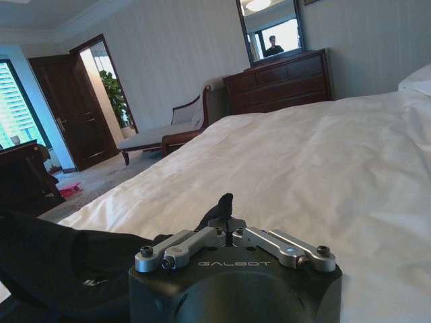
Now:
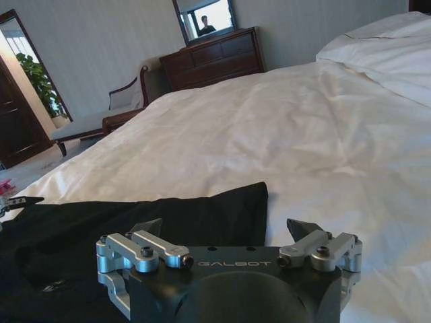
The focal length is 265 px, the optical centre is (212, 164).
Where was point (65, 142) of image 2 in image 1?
[129, 152]
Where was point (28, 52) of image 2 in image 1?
[109, 69]
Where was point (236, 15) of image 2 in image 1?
[306, 36]
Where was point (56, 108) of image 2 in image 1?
[126, 119]
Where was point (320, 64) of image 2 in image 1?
[405, 97]
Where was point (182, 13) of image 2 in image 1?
[249, 33]
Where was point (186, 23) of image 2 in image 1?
[252, 43]
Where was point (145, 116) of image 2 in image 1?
[201, 142]
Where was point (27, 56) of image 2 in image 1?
[108, 73]
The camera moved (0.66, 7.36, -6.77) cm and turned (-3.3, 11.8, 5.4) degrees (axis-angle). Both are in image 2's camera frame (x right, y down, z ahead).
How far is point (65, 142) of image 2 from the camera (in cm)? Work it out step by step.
Same point in image 1: (129, 152)
Lens distortion: small
Corrected for the turn = (129, 152) rotated by (3.3, -11.8, -5.4) degrees = (62, 146)
Parallax in y = 146 - 142 = 4 px, too small to triangulate
Depth ≈ 429.9 cm
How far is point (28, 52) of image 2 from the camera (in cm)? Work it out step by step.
Same point in image 1: (109, 69)
Lens distortion: small
Corrected for the turn = (109, 69) rotated by (3.3, -11.8, -5.4) degrees = (25, 53)
Parallax in x = 25 - 28 = -3 px, too small to triangulate
Depth ≈ 441.8 cm
